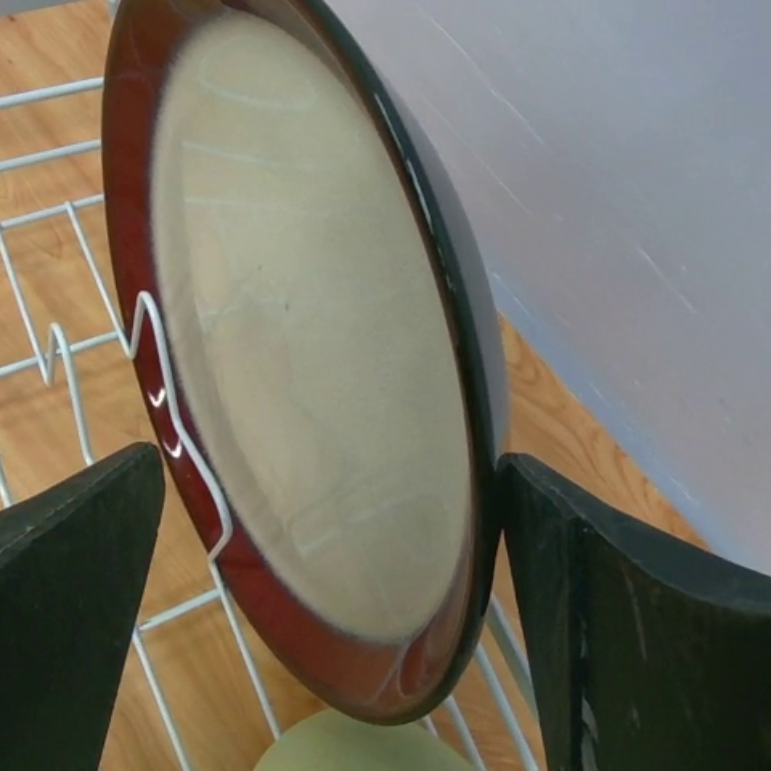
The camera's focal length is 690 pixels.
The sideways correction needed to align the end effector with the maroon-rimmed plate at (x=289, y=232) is 1.1 cm left.
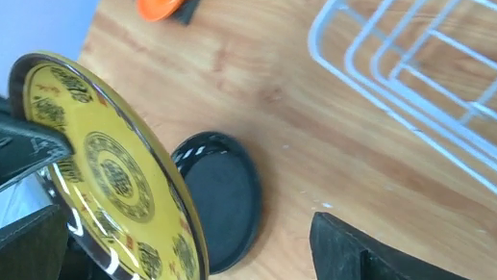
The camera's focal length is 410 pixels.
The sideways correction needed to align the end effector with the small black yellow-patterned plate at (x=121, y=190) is 3.9 cm left.
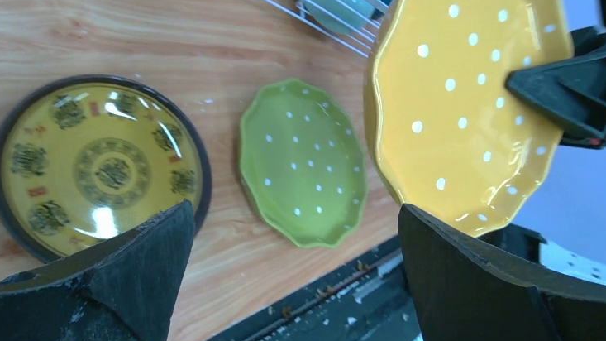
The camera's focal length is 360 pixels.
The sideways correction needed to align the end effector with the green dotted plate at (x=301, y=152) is 0.3 cm right.
